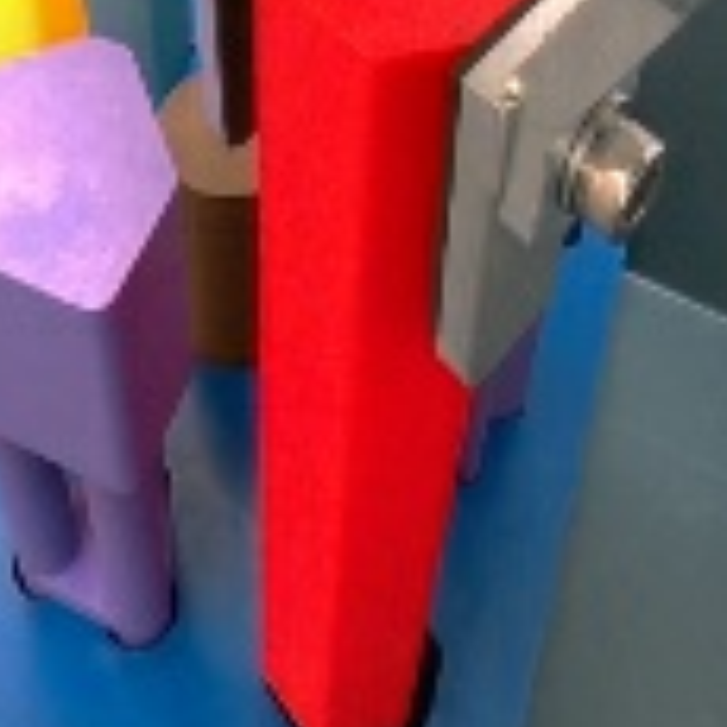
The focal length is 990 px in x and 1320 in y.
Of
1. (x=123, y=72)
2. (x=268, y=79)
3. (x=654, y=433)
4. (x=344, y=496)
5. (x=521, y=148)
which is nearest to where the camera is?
(x=521, y=148)

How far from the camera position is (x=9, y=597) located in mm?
243

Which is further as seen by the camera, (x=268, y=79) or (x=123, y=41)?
(x=123, y=41)

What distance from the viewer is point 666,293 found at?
1.246 ft

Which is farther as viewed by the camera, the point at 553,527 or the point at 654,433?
the point at 654,433

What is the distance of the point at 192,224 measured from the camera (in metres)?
0.254

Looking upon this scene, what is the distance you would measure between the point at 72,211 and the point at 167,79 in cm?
18.3

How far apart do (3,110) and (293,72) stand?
0.078m

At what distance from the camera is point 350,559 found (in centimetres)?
17.6

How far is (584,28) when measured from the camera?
4.25 inches

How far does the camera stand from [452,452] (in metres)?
0.171

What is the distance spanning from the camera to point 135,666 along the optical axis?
0.236 meters

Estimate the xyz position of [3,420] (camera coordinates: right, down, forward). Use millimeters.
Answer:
(-70, 8, 188)

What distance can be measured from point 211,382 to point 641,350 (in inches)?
6.57

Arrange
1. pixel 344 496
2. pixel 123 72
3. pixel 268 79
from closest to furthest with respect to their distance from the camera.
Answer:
pixel 268 79 < pixel 344 496 < pixel 123 72

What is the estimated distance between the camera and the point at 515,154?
4.42 inches

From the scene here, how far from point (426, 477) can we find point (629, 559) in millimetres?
169

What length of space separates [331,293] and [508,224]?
0.033m

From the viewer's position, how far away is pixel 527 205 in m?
0.113

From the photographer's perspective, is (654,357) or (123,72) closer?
(123,72)

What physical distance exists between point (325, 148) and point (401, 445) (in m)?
0.048

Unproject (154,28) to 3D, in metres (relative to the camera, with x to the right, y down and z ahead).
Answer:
(-0.069, -0.083, 0.326)

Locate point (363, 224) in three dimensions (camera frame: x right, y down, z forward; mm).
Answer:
(0, -14, 130)
